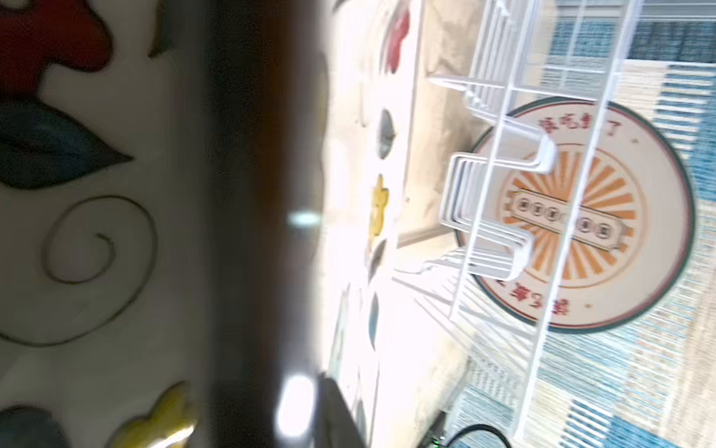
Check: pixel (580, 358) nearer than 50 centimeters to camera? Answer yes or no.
no
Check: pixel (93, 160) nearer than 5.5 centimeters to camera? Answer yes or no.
no
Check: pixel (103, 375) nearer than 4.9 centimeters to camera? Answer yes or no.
no
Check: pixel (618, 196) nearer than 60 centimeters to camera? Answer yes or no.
yes
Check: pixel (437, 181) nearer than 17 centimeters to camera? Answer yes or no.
no
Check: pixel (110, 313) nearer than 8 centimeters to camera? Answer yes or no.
no
